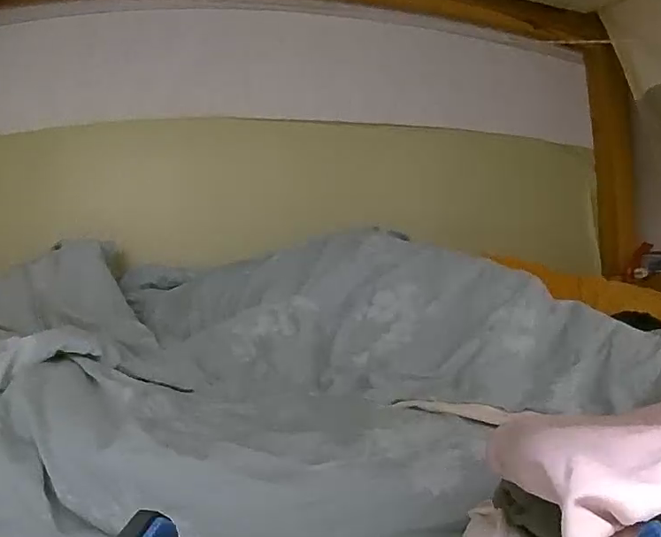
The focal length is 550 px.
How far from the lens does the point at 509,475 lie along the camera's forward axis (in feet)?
0.766

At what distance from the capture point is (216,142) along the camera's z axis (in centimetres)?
98.8

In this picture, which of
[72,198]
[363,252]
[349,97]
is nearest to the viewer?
[363,252]

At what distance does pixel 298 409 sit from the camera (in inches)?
18.93

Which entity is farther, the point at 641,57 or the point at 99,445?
the point at 641,57

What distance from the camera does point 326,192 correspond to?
1024 mm

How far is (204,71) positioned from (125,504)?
0.843 meters

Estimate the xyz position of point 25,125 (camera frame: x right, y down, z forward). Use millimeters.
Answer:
(-590, -295, 911)

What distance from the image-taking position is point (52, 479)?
384mm

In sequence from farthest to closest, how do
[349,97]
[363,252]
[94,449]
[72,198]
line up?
[349,97], [72,198], [363,252], [94,449]

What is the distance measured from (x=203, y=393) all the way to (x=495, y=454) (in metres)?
0.345

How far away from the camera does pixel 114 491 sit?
1.226 ft

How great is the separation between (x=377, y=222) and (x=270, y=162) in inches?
9.18

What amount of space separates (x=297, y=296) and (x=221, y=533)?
0.408 meters

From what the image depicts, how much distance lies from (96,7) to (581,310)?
1036mm

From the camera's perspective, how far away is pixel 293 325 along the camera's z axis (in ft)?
2.282

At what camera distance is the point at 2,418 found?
17.01 inches

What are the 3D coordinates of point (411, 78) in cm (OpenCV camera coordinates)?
(15.9, -40.4, 109.2)

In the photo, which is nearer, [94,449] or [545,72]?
[94,449]

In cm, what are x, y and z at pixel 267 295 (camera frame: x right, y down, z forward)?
(-8.8, 3.6, 75.8)

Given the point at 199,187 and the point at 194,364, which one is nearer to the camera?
the point at 194,364

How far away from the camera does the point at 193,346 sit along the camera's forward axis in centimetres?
68.2

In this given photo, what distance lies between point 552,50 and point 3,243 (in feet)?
4.112
